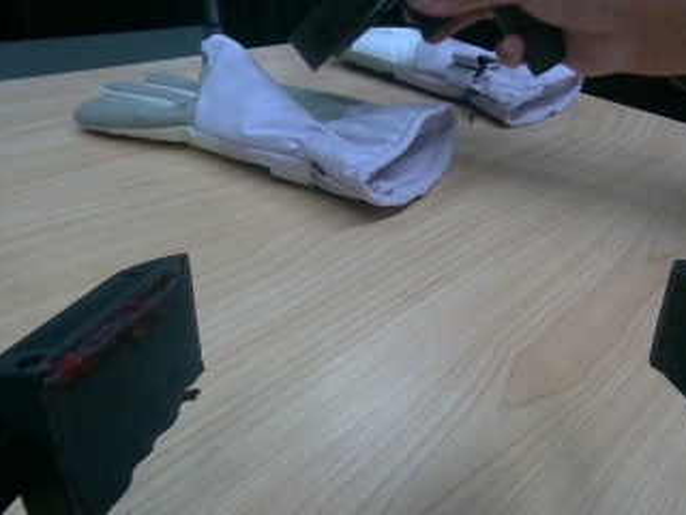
Between point (118, 241) and point (118, 421), the nearer to the camera turns out to be point (118, 421).
The z-distance from the camera to point (684, 185) is twenty-eight centimetres.
Of point (245, 486) and point (464, 22), the camera is farther from point (464, 22).
From where the picture was taken, point (290, 159) is about twenty-five centimetres away.
Point (43, 162) sits twenty-nine centimetres from the camera.
The vector from point (290, 159) to point (684, 185) has a length of twenty-five centimetres.
